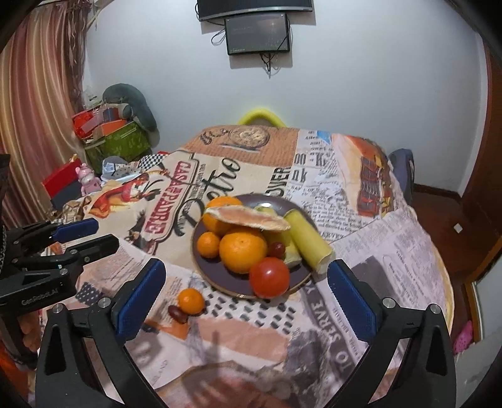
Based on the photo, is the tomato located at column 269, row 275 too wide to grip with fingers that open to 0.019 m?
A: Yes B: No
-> A
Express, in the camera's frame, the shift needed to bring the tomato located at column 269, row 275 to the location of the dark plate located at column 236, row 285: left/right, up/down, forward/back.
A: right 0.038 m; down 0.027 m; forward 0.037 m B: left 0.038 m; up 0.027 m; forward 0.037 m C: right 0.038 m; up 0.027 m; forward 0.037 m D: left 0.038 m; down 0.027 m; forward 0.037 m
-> D
